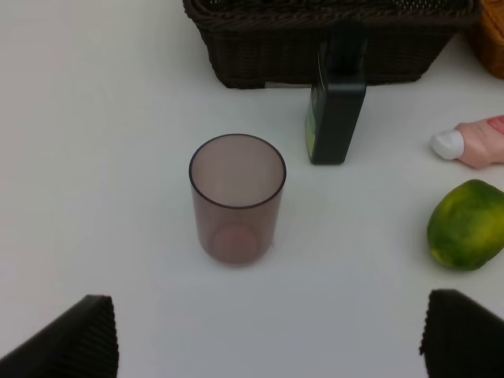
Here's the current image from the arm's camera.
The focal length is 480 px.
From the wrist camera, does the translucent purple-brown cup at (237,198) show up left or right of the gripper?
Looks like left.
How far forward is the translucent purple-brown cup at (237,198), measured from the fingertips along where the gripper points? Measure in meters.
0.276 meters forward.
